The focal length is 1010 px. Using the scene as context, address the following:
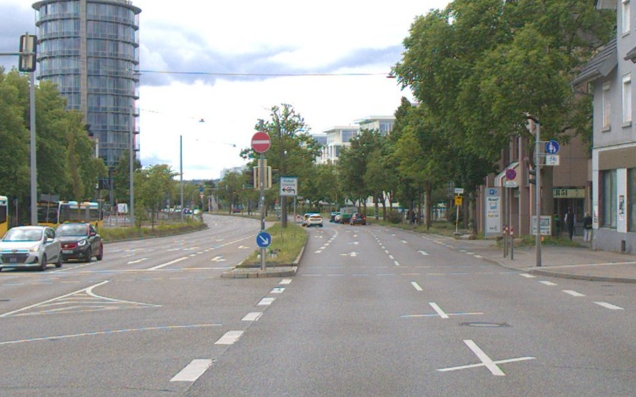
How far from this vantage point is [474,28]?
46310 millimetres

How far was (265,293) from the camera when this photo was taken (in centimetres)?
2154

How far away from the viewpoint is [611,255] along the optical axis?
33.1 meters

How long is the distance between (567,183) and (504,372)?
50640mm

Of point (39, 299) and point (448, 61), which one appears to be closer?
point (39, 299)

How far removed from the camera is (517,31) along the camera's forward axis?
45619 millimetres

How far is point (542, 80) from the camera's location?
42.6 metres

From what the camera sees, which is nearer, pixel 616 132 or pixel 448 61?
pixel 616 132

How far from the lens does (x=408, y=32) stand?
4896 centimetres

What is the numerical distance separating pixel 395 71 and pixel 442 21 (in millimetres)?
3377

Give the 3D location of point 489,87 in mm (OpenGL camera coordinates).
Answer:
(7396, 4560, -43168)

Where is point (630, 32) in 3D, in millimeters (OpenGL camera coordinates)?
(10680, 5442, -34043)

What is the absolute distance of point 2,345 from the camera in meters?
13.2

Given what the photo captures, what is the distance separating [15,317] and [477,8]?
32.6 metres

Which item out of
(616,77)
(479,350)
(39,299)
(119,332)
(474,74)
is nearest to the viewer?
(479,350)

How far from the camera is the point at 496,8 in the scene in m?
45.6

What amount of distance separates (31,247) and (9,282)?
684 cm

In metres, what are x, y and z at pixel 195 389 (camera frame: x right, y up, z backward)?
(-1.12, -1.67, -9.38)

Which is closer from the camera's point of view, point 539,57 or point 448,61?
point 539,57

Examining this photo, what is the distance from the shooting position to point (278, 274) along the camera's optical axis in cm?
2700

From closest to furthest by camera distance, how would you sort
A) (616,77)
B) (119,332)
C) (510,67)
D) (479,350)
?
(479,350)
(119,332)
(616,77)
(510,67)

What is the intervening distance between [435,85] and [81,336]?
35.4m

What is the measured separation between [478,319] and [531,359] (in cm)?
454
